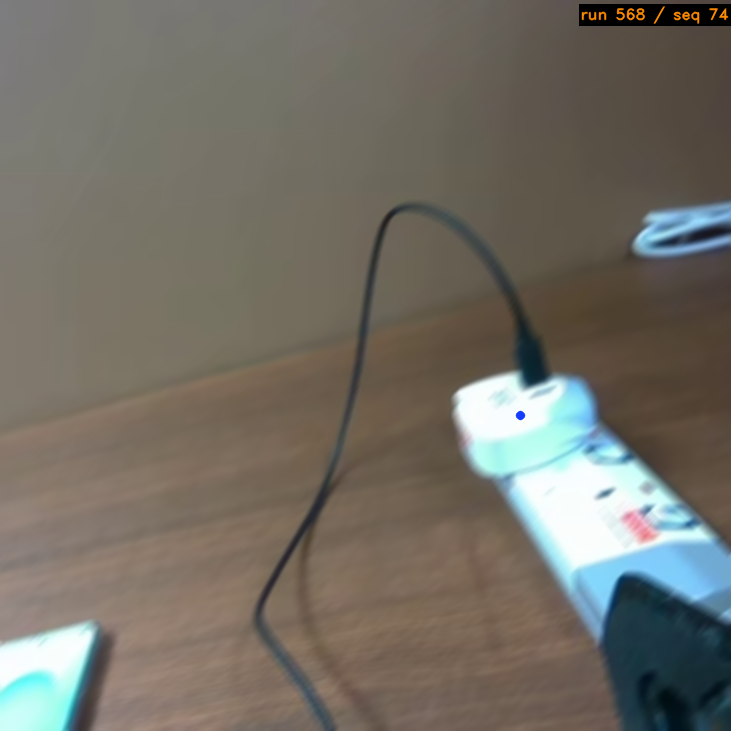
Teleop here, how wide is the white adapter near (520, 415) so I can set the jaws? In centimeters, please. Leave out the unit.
6.9
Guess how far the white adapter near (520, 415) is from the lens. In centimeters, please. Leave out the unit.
33.7
